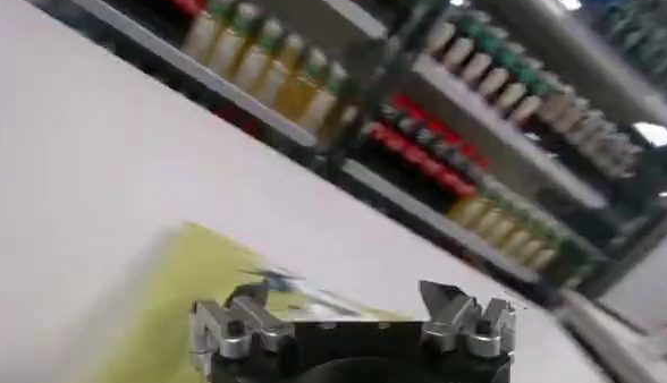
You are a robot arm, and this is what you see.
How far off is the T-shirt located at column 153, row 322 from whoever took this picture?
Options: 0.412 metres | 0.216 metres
0.216 metres
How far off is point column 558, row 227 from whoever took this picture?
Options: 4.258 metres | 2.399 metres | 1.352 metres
1.352 metres
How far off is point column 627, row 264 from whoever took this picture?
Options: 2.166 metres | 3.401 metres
2.166 metres
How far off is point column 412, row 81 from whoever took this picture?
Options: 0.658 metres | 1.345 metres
1.345 metres
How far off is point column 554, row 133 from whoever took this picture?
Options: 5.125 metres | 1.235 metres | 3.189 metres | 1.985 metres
1.235 metres
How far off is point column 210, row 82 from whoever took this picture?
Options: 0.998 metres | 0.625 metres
0.998 metres
